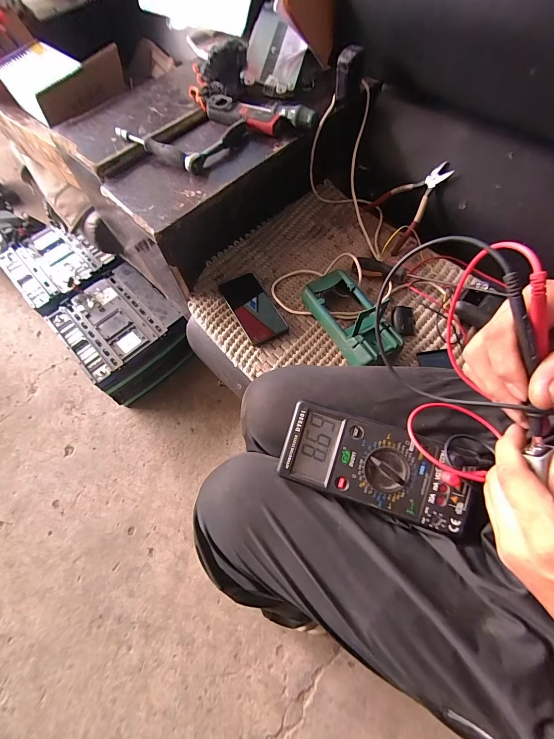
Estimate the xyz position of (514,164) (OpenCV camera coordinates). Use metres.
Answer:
(0.423, -0.366, 0.564)

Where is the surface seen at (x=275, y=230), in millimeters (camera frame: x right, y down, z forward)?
(-6, -328, 747)

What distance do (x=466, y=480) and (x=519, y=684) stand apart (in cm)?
14.4

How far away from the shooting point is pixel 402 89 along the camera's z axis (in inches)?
26.13

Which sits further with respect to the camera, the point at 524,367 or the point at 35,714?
the point at 35,714

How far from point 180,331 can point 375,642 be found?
76.2 cm

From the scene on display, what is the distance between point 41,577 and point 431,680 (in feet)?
2.972

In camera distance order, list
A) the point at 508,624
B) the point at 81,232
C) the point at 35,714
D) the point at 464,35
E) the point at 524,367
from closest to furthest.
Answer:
the point at 524,367, the point at 508,624, the point at 464,35, the point at 35,714, the point at 81,232

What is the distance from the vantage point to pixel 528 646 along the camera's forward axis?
0.247 m

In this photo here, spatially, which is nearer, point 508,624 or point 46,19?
point 508,624

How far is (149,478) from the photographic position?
2.812 feet

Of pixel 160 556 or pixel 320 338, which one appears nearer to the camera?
pixel 320 338

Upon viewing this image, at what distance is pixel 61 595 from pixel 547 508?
3.262 feet

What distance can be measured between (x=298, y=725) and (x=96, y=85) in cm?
141.9

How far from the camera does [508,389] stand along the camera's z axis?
22.2 centimetres

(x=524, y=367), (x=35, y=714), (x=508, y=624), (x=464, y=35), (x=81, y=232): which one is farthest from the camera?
(x=81, y=232)

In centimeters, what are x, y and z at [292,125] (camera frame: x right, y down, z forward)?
(2.9, -46.6, 60.4)

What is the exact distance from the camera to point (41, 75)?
0.798 metres

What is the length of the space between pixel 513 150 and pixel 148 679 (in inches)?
49.83

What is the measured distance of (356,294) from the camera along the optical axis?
596 mm

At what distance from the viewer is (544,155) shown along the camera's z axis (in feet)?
1.764

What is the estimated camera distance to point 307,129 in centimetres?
60.6

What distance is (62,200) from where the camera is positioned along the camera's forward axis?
2.902 ft
